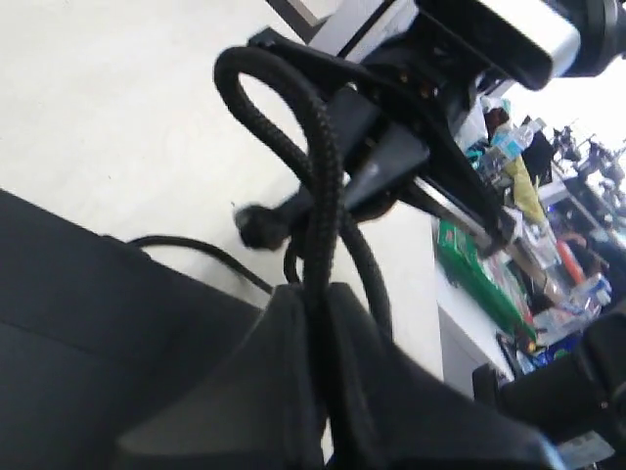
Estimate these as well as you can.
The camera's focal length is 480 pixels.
which is deeper pixel (290, 355) or pixel (20, 180)
=> pixel (20, 180)
What's the as-the-crow-flies distance from pixel (290, 355) to pixel (423, 129) (cm)?
=> 19.9
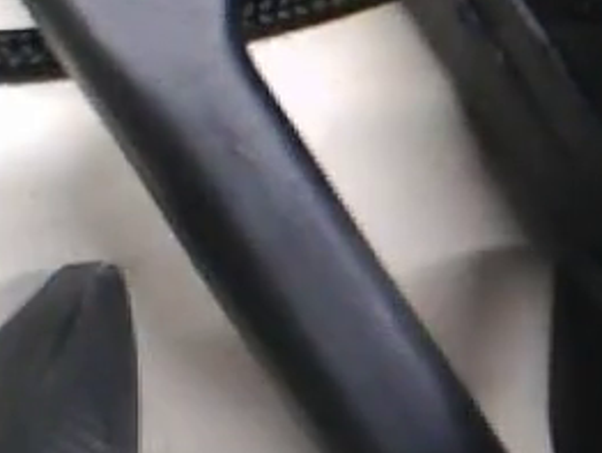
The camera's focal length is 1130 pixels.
which is deeper pixel (249, 106) or pixel (428, 47)
=> pixel (428, 47)
What's the as-the-crow-flies distance from pixel (175, 152) to the smooth handle bar located at (290, 279) (cm)?
=> 1.4
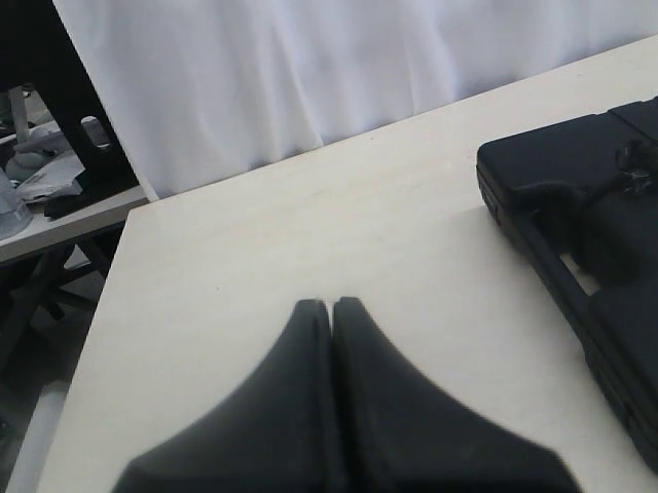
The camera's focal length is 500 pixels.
which is deeper the case located at (596, 236) or pixel (146, 128)
=> pixel (146, 128)
What's the as-the-crow-flies distance from pixel (401, 273) to the case located at (596, 236) (cm)?
=> 14.8
